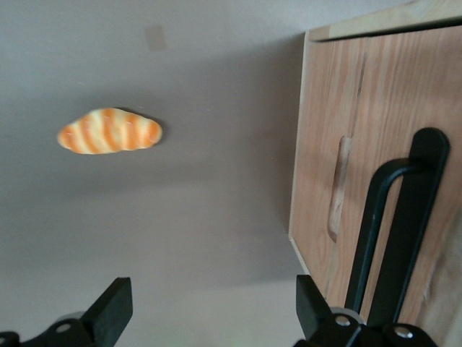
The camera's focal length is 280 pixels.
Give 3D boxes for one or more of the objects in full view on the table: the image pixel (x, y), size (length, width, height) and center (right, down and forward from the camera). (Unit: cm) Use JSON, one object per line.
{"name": "striped bread roll", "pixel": [102, 131], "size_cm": [13.8, 5.7, 3.8], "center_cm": [-17.0, -6.2, 39.6]}

